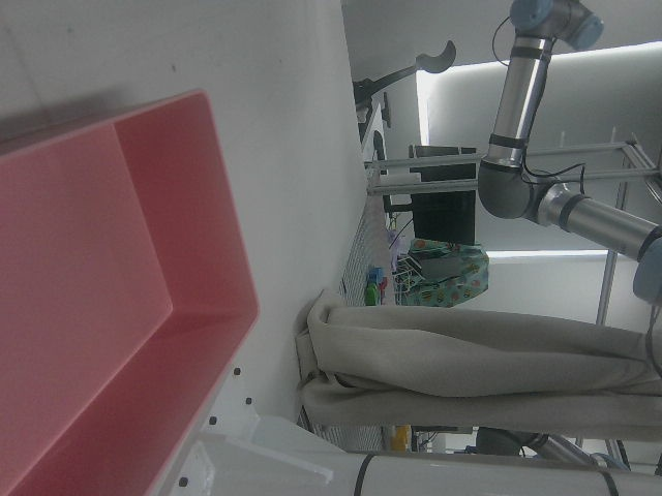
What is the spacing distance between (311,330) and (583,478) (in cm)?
51.3

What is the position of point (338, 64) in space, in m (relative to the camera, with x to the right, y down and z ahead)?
(0.015, -0.514, 1.351)

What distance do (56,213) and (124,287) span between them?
0.338ft

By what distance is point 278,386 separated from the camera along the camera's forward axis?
32.74 inches

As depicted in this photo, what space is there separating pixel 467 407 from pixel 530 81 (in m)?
0.68

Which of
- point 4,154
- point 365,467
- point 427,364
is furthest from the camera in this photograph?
point 427,364

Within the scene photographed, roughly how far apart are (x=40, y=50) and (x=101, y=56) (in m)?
0.07

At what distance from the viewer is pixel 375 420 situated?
89.6 cm

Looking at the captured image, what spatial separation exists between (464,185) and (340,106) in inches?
20.41

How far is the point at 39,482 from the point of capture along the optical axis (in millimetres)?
342

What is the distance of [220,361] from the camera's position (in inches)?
17.52

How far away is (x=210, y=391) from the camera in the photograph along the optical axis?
1.342 ft

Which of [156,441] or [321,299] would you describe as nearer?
[156,441]

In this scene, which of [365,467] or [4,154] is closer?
[4,154]

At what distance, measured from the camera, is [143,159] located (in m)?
0.46

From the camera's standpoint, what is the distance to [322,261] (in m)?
1.12

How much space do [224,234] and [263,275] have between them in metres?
0.30

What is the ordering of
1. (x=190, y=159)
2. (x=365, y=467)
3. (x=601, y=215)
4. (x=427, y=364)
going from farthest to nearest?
(x=601, y=215) > (x=427, y=364) > (x=365, y=467) > (x=190, y=159)

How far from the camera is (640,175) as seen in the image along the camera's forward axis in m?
1.46

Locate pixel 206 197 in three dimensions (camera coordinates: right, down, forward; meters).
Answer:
(-0.124, -0.047, 0.466)

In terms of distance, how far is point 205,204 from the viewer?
0.47 meters

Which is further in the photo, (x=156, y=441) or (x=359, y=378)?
(x=359, y=378)

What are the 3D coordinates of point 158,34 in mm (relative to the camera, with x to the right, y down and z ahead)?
(-193, -234, 528)
